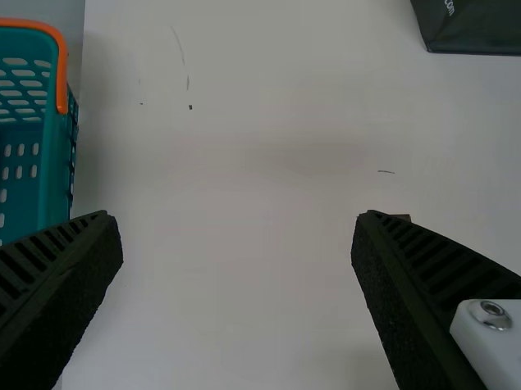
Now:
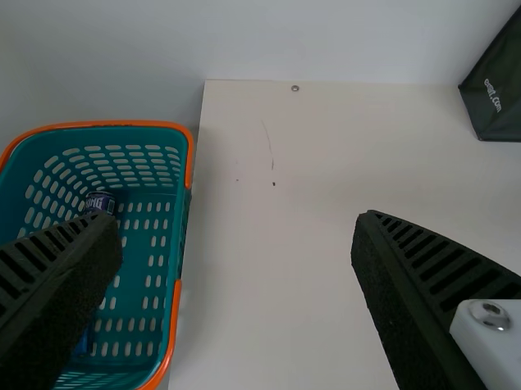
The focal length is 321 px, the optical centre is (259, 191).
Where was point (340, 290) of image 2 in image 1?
[277, 231]
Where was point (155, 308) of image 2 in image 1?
hidden
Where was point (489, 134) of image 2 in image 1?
[439, 45]
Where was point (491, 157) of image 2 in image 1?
[439, 71]
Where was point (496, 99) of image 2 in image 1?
[449, 0]
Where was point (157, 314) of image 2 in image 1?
hidden
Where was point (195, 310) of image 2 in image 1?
hidden
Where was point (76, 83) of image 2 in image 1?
out of view
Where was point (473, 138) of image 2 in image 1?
[421, 49]
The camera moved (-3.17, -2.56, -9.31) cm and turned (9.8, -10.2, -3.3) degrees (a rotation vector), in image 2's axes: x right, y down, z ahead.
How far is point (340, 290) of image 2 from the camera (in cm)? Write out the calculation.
Match in image 1: (277, 231)
Lens distortion: small
Corrected for the turn = (277, 231) rotated by (-9.8, 10.2, 3.3) degrees = (333, 293)
Parallax in x = 333 - 340 = -7 px, too small to triangulate
Depth ~ 43.1 cm
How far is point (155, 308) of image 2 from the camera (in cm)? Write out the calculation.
Match in image 1: hidden, so can't triangulate
Depth ~ 54.6 cm
